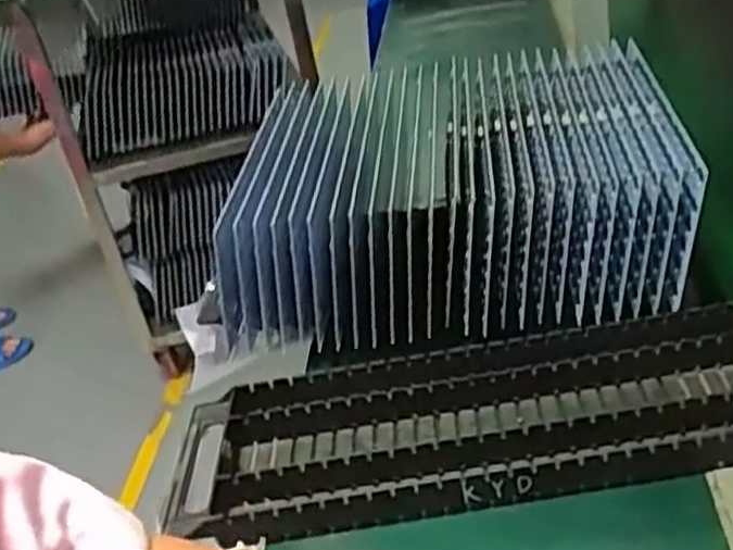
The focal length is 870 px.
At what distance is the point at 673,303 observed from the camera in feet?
2.246

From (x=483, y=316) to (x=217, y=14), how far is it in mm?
1677

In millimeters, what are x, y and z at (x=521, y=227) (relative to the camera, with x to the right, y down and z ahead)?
(120, -37, 666)

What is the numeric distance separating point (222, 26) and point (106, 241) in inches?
22.84

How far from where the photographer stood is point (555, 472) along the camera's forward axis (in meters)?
0.562

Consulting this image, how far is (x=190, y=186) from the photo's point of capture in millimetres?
1945

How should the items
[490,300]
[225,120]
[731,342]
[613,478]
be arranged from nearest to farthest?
[613,478] → [731,342] → [490,300] → [225,120]

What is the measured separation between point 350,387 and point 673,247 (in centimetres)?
27.7

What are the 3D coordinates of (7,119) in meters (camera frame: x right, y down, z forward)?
(-0.863, -0.376, 2.202)

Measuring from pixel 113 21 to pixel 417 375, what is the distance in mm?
1947

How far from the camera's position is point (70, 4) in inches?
96.17

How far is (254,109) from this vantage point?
1847 mm

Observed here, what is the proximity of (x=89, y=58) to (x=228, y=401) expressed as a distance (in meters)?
1.923

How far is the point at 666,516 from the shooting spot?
1.758 feet

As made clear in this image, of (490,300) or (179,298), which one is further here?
(179,298)

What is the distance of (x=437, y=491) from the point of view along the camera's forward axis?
575 mm

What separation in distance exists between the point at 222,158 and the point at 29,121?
650 mm

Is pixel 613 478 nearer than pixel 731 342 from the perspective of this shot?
Yes

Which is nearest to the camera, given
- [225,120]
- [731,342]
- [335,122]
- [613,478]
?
[613,478]

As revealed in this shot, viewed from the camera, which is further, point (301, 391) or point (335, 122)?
point (335, 122)

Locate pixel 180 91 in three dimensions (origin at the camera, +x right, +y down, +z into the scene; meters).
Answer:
(-0.424, -0.421, 2.059)

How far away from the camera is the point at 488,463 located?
0.578m

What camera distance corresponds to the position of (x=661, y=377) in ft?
2.114
